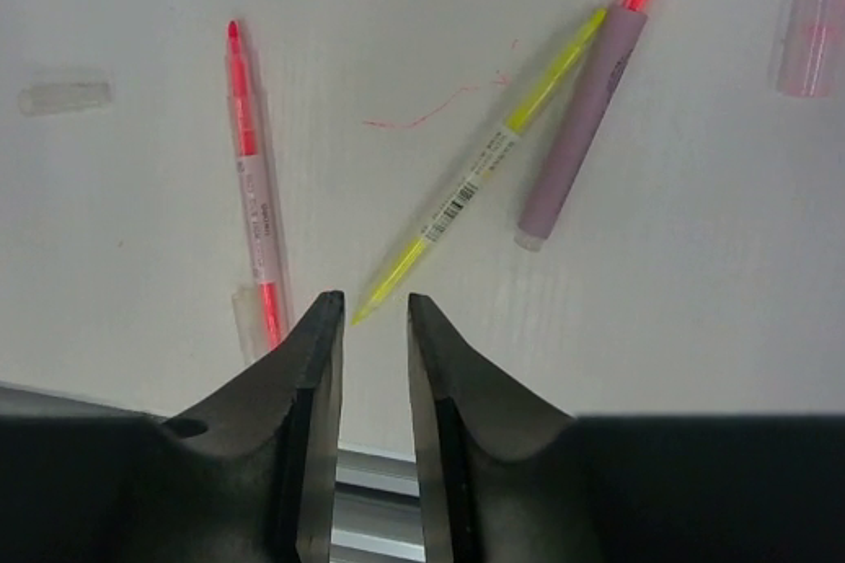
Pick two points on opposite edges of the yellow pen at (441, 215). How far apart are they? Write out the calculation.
Physical size ~ 13.8 cm
Endpoints: (353, 324), (604, 15)
Size in pixels = sqrt((604 - 353)**2 + (324 - 15)**2) = 398 px
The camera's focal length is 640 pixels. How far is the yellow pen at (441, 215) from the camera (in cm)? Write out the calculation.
Distance from the camera = focal length * physical size / size in pixels = 640 * 13.8 / 398 = 22.2 cm
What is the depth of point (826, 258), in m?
0.207
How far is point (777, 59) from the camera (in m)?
0.191
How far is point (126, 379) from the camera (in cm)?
27.6
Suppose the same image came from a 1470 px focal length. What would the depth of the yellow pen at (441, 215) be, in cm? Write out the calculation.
Distance from the camera = focal length * physical size / size in pixels = 1470 * 13.8 / 398 = 51.0 cm
